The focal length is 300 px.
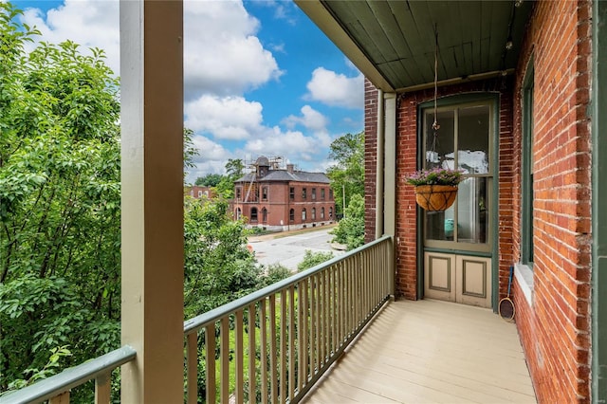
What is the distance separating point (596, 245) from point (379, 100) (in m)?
3.46

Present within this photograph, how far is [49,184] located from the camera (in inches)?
154

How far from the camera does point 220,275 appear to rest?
22.7 feet

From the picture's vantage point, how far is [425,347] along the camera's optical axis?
2795mm

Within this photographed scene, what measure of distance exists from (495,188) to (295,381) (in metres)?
3.20

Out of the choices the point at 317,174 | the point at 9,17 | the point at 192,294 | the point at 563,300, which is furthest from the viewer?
the point at 317,174

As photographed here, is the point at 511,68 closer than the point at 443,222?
Yes

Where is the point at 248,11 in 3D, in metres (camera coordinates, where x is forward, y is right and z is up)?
(21.41, -3.92, 13.67)

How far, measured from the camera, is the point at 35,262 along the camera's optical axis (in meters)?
3.90

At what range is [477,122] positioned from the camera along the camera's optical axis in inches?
150

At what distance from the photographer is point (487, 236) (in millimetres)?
3762

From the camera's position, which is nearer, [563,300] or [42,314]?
[563,300]

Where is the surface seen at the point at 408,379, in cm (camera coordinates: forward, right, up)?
(231, 81, -138)

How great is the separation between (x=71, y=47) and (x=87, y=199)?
86.8 inches

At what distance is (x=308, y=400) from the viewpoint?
2068 millimetres

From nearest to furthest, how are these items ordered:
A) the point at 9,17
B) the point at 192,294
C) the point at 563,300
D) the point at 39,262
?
1. the point at 563,300
2. the point at 9,17
3. the point at 39,262
4. the point at 192,294

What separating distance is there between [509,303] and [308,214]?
92.8ft

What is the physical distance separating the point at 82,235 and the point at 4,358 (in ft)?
5.48

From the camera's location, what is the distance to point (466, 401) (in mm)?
2064

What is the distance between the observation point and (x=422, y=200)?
9.27 ft

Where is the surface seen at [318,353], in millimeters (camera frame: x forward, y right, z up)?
(2314, 114, -1176)

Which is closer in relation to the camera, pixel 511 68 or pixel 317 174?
pixel 511 68

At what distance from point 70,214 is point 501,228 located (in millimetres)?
5615
